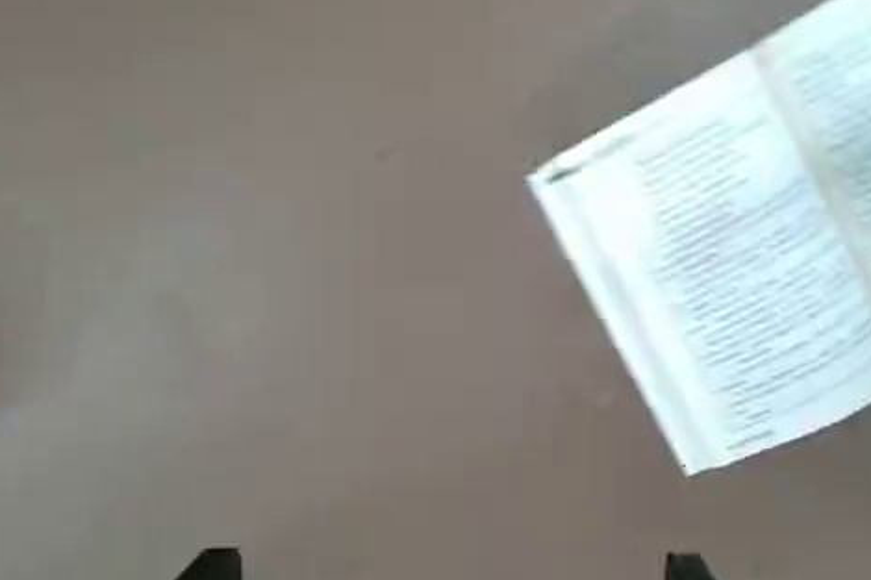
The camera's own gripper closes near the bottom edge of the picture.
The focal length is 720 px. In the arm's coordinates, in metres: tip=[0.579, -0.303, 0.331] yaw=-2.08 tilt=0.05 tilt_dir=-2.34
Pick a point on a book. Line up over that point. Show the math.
Book: pixel (849, 206)
Where the gripper would land: (469, 335)
Gap right in the image ≈ 0.248 m
Gap up in the image ≈ 0.086 m
Image right, in the arm's axes = (cos(yaw), sin(yaw)) = (cos(-2.08), sin(-2.08)) = (-0.487, -0.873)
Image up, in the arm's axes = (-sin(yaw), cos(yaw)) = (0.873, -0.487)
Move = gap right · image right + gap up · image up = 0.248 · (-0.487, -0.873) + 0.086 · (0.873, -0.487) = (-0.046, -0.258) m
New position = tip + move = (0.579, -0.303) + (-0.046, -0.258) = (0.533, -0.561) m
Length of the move = √((-0.046)² + (-0.258)²) = 0.262 m
Lined up before moving (within 0.02 m)? 0.262 ≥ 0.02, so no
